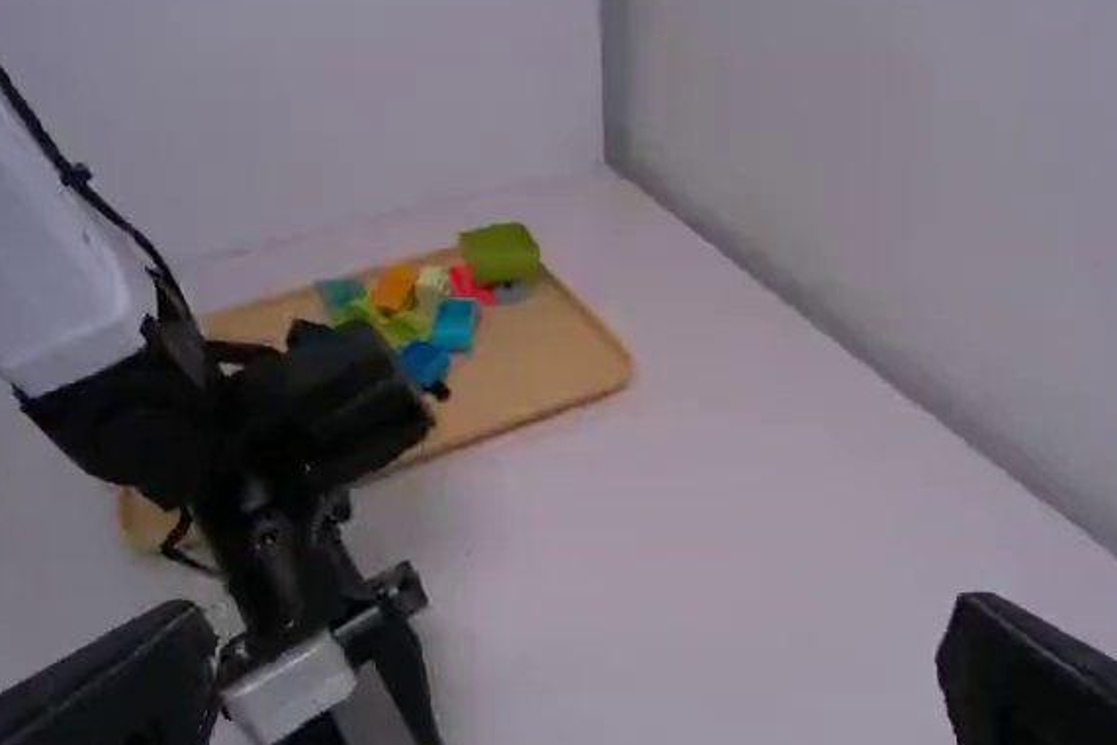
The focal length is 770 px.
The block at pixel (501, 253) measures 67 millimetres across.
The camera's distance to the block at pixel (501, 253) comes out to 694 millimetres.
